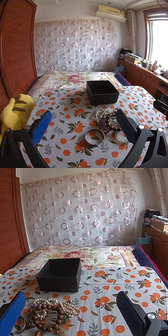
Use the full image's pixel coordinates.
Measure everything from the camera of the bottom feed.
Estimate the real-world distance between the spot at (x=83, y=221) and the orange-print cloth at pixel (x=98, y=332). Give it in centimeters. 206.9 centimeters.
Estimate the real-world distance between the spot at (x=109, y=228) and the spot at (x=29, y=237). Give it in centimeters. 172.3 centimeters.
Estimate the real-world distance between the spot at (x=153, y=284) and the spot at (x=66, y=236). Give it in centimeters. 205.0 centimeters.
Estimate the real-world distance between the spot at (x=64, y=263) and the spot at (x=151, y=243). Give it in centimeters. 179.5 centimeters.
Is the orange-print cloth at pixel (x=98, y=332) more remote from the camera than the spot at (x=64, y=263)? Nope.
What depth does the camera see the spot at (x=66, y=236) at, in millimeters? 2229 millimeters.
